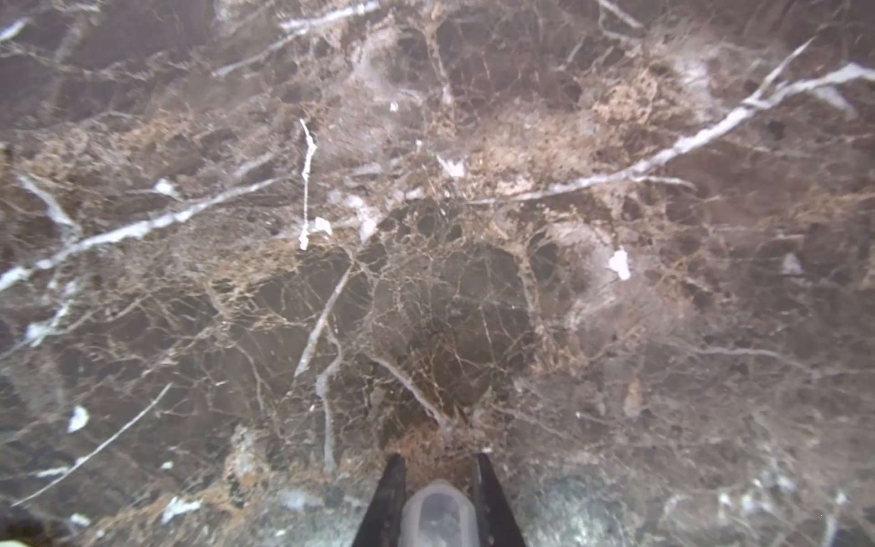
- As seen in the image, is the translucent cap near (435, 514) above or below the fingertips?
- below
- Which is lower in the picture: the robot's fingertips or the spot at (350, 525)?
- the spot at (350, 525)
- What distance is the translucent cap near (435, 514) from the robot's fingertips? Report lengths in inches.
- 1.1 inches
